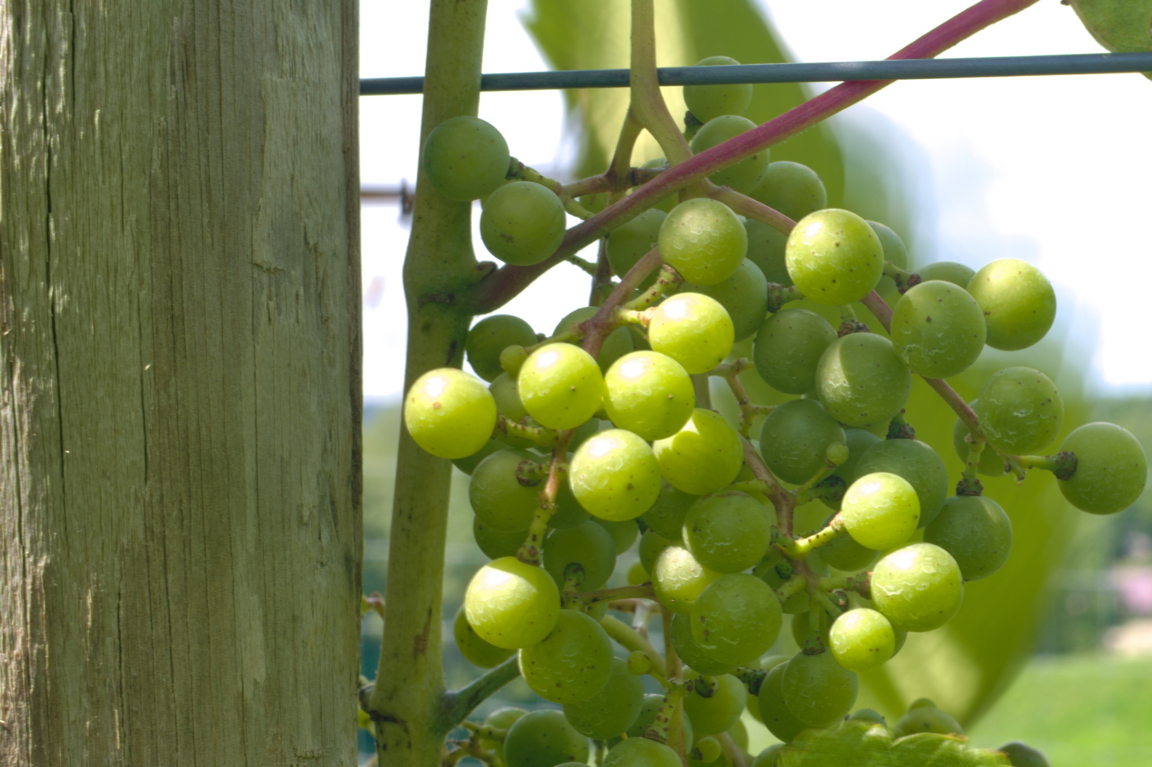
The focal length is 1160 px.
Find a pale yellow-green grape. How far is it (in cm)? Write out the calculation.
Pixel: (512, 604)
Edges: (464, 592), (559, 615)
Apparent size = √((559 − 464)² + (615 − 592)²) = 98 px
Real size ≈ 1.4 cm
Depth = focal length × real size ÷ apparent size = 1160 × 1.4 ÷ 98 = 16.6 cm
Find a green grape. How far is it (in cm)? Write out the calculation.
Pixel: (938, 330)
Edges: (917, 286), (958, 375)
Apparent size = √((958 − 917)² + (375 − 286)²) = 98 px
Real size ≈ 1.5 cm
Depth = focal length × real size ÷ apparent size = 1160 × 1.5 ÷ 98 = 17.8 cm
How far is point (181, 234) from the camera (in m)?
0.167
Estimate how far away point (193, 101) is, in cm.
16.8
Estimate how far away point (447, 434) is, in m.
0.167
